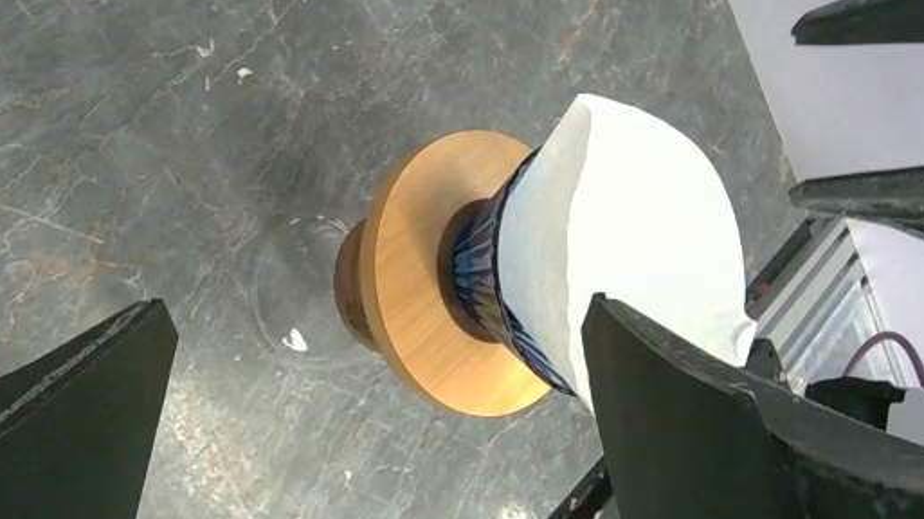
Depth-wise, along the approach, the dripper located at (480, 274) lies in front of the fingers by 8.1 cm.
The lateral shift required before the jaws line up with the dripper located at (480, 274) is 3.6 cm to the right.
